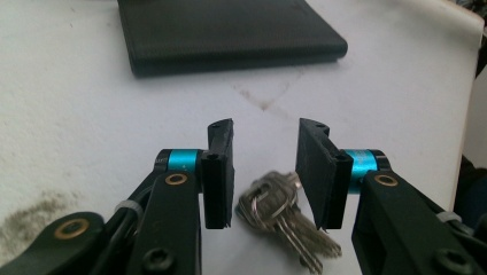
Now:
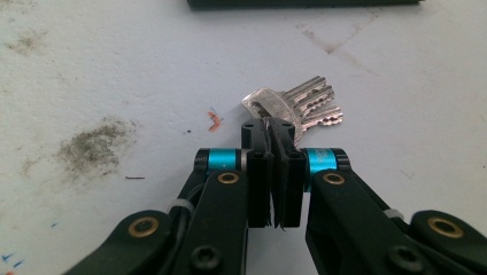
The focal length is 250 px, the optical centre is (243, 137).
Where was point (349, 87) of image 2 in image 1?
[282, 139]
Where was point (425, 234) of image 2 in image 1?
on the gripper
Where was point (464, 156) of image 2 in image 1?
hidden
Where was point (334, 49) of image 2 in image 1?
[268, 106]
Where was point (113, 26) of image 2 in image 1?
[56, 98]
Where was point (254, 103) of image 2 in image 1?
hidden
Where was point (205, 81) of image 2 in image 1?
[148, 146]
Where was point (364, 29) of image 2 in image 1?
[293, 85]
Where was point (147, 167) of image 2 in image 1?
hidden
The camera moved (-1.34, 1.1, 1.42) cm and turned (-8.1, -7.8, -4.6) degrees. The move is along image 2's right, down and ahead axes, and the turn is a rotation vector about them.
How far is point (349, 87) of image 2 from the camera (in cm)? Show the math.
Same point in image 1: (282, 139)
Lens distortion: small
Without the rotation = (282, 139) rotated by (8.1, 7.8, 4.6) degrees = (319, 108)
Shift in x = 319 - 349 = -30 px
Pixels from centre = 319 - 243 = 76 px
Depth = (focal length * move right - pixels from centre * move ahead) / shift = (250 * (-1.34) - 76 * 1.42) / (-30) = (-335 - 107.92) / (-30) = -442.92 / (-30) = 14.8 cm
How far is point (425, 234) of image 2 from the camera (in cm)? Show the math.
Same point in image 1: it moves with the camera, so can't triangulate
Depth by eye: about 5.4 cm
